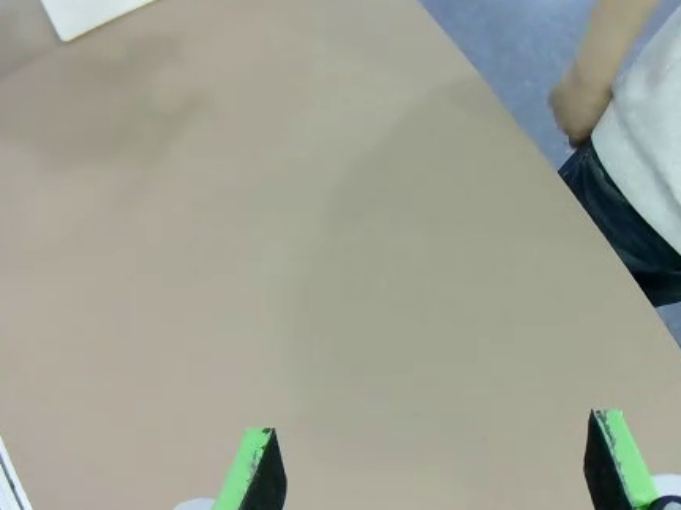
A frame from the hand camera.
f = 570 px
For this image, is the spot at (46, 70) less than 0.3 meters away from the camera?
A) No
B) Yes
A)
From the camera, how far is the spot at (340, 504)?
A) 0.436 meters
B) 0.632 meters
A)
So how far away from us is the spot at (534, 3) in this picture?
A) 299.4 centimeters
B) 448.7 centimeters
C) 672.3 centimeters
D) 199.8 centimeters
D)
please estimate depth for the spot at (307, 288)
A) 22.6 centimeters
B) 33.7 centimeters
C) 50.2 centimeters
C)
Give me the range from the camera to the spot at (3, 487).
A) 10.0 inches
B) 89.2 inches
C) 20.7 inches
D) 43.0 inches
C)
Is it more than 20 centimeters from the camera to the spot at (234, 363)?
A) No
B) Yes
B)
